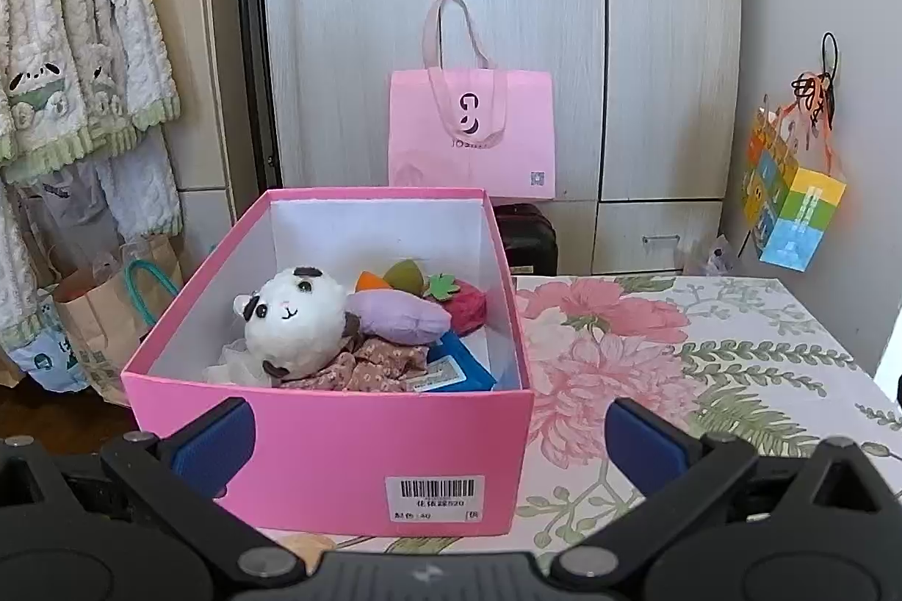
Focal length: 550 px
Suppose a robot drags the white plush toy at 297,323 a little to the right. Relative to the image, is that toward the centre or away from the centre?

toward the centre

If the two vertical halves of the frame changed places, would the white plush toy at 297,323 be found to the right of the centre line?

yes

